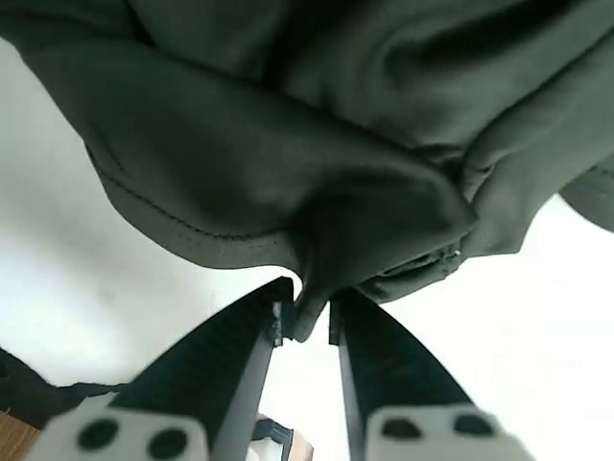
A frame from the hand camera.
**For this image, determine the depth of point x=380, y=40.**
10.9 cm.

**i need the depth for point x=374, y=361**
9.5 cm.

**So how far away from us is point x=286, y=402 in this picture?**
20.1 cm.

